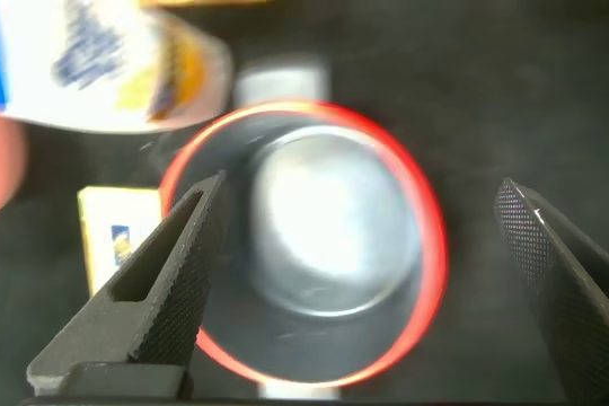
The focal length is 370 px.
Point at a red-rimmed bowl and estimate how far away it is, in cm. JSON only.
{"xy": [282, 333], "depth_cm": 23.5}
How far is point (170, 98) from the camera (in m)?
0.194
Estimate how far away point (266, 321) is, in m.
0.241
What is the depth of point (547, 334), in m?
0.097
